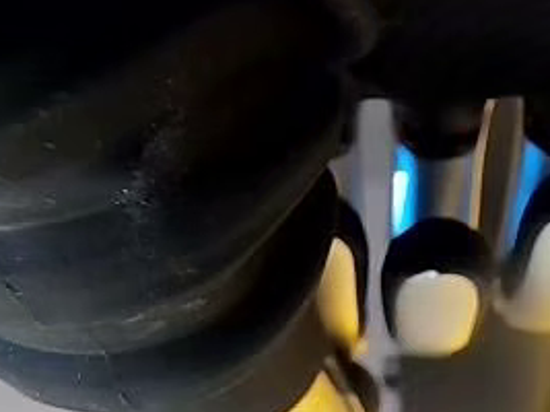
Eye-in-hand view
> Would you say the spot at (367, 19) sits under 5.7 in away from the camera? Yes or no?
Yes.
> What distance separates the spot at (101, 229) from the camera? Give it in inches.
2.3 in.
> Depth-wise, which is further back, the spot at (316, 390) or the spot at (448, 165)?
The spot at (448, 165).
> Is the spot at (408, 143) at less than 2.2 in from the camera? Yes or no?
No.
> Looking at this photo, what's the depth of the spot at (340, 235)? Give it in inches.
3.7 in.
